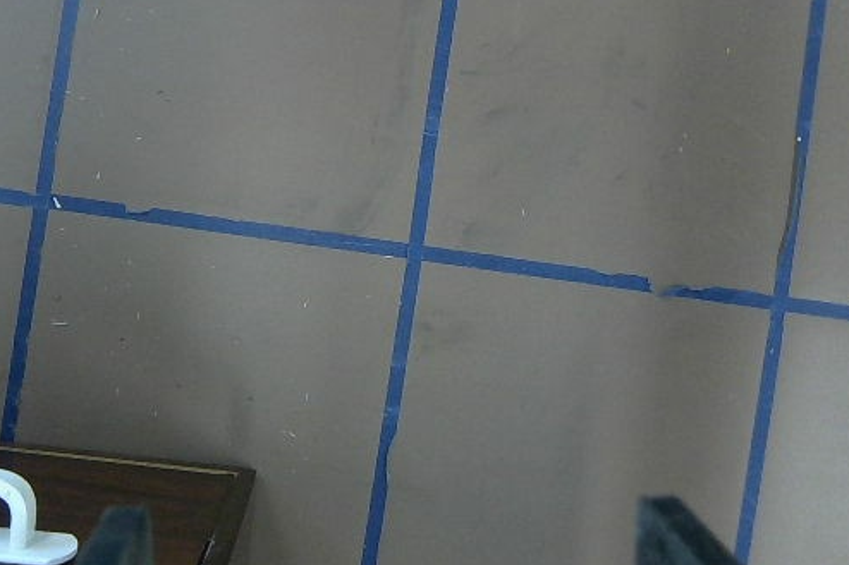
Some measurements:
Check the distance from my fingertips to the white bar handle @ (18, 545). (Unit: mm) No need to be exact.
About 252 millimetres.
